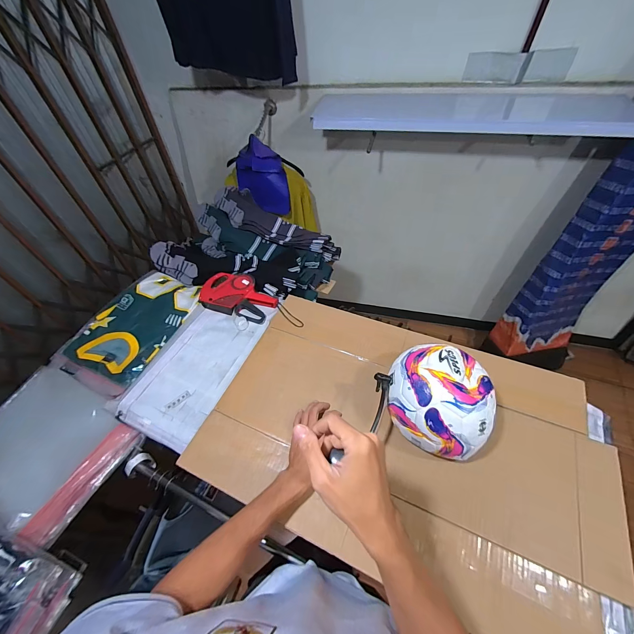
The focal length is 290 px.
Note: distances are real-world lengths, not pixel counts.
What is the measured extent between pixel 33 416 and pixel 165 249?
23.43 inches

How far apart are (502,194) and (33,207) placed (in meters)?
2.368

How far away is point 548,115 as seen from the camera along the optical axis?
50.11 inches

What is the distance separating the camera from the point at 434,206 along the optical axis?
5.526ft

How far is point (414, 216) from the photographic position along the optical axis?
5.741 ft

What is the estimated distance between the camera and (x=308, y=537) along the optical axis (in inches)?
20.98

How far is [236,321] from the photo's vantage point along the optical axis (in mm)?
842

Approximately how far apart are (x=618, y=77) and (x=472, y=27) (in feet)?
2.052

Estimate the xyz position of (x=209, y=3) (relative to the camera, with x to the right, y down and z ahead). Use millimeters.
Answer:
(-384, -1122, 1053)

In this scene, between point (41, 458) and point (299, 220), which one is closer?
point (41, 458)

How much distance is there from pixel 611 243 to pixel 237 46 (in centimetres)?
177.9

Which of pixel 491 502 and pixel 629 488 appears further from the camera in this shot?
pixel 629 488

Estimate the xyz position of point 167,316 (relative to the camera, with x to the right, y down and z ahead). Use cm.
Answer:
(-44.8, -0.3, 88.1)

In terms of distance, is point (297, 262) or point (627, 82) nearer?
point (297, 262)

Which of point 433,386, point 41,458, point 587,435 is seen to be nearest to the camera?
point 433,386

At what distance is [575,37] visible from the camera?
1.212 m

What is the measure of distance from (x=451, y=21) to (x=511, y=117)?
48.5cm

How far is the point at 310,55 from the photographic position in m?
1.375

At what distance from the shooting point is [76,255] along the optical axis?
1.667 metres

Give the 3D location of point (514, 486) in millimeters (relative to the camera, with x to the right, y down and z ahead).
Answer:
(374, 322, 558)

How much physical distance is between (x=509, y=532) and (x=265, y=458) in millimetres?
465

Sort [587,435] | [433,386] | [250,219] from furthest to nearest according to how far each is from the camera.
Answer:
[250,219], [587,435], [433,386]

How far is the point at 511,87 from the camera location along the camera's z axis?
4.142ft
